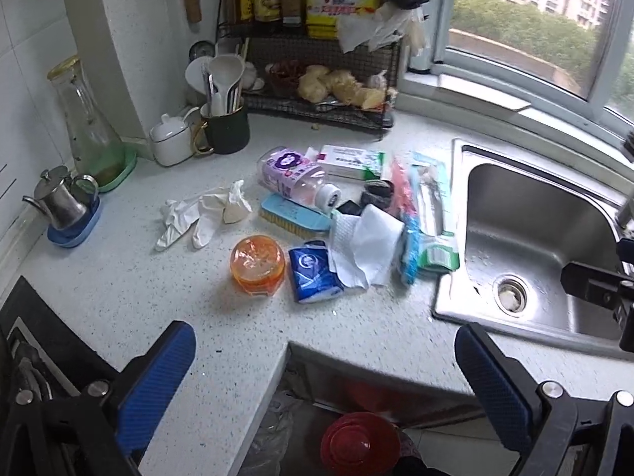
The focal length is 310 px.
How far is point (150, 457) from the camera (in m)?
0.24
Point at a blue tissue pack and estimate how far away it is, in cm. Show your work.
Position in the image: (312, 273)
Edges: (291, 280), (329, 268)
Span in pixels = √((329 − 291)² + (280 − 268)²) = 40 px
Real span ≈ 4.9 cm
Distance from the camera = focal length × real span / span in pixels = 310 × 4.9 / 40 = 38.0 cm
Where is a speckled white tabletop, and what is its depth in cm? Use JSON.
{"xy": [127, 297], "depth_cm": 36.8}
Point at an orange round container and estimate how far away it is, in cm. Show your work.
Position in the image: (258, 265)
Edges: (229, 263), (286, 266)
Span in pixels = √((286 − 229)² + (266 − 263)²) = 57 px
Real span ≈ 6.8 cm
Distance from the camera = focal length × real span / span in pixels = 310 × 6.8 / 57 = 37.0 cm
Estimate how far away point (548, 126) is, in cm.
54.6
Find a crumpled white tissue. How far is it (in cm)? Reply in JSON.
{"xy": [368, 242], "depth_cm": 37.5}
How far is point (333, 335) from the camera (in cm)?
34.6
